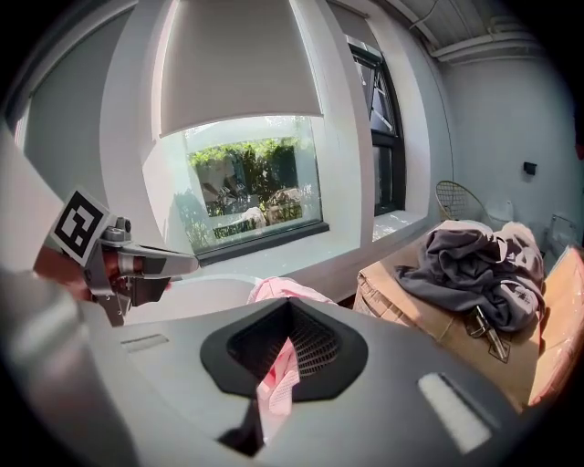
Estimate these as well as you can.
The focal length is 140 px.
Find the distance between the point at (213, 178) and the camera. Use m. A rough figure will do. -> I'd estimate 0.70 metres.
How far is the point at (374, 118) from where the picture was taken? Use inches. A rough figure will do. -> Depth: 38 inches.
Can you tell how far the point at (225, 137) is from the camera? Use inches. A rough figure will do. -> 25 inches from the camera.
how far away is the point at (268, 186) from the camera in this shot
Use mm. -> About 810 millimetres.
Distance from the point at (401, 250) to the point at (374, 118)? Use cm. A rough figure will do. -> 136 centimetres
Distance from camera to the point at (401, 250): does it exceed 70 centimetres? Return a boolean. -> false
